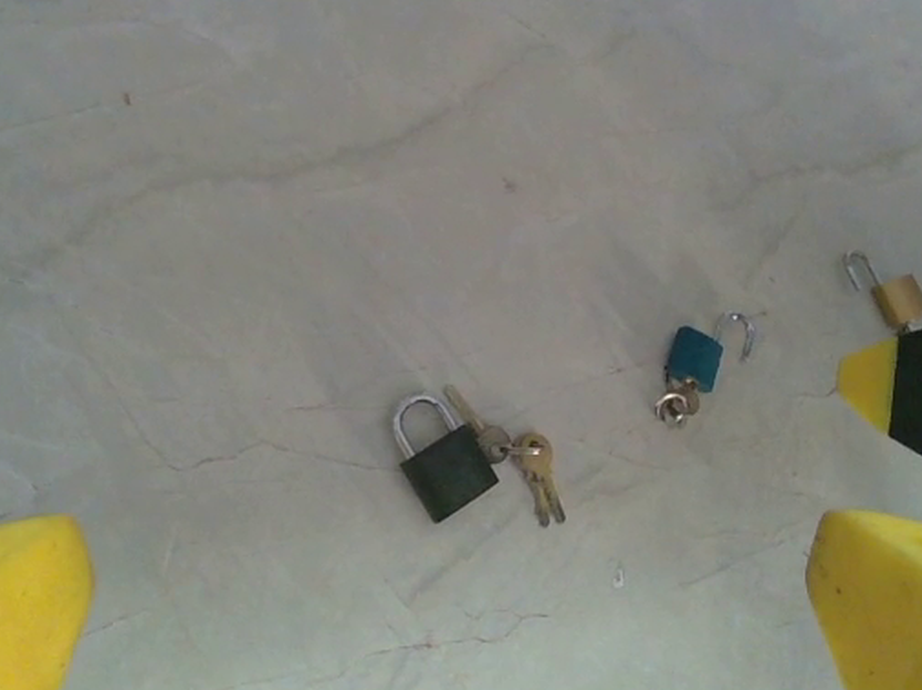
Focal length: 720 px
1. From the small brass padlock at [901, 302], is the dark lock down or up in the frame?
down
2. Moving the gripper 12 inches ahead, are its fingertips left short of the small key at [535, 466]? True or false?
false
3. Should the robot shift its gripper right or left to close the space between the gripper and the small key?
right
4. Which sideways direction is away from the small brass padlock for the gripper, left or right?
left
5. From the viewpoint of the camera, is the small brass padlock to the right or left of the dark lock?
right
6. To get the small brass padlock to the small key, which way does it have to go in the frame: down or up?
down
